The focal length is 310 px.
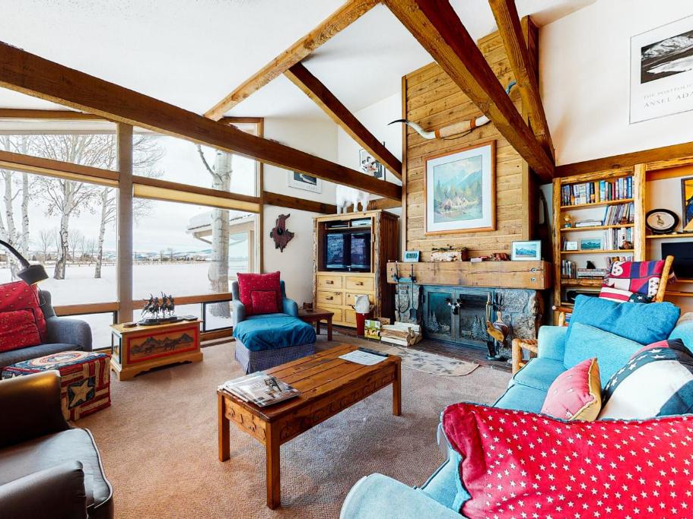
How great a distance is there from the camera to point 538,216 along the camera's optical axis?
3.87m

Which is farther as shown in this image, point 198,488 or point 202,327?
point 202,327

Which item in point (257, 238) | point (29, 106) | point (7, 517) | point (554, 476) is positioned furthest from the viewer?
point (257, 238)

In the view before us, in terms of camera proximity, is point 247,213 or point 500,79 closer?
point 500,79

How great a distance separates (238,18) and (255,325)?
266 cm

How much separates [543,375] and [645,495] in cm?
155

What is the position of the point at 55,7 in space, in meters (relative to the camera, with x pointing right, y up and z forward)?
(-1.85, 1.60, 1.90)

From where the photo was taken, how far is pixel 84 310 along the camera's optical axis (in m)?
3.33

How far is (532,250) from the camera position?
3502 millimetres

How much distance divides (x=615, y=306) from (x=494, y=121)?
5.25 feet

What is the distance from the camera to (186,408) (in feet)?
7.56

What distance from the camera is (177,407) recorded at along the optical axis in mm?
2310

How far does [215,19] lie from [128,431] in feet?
9.94

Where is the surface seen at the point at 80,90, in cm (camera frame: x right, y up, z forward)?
(-172, 109, 194)

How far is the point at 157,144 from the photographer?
392 centimetres

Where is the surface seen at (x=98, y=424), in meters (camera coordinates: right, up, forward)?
(-1.70, -1.13, 2.06)

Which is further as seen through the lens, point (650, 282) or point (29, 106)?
point (29, 106)

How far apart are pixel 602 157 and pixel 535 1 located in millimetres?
1843

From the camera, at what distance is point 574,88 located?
3.61 metres

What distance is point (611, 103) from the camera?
11.1ft

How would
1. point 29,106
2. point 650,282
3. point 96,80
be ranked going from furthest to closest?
point 29,106 → point 650,282 → point 96,80

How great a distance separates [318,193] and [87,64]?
3.52m

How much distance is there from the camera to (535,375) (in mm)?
1852
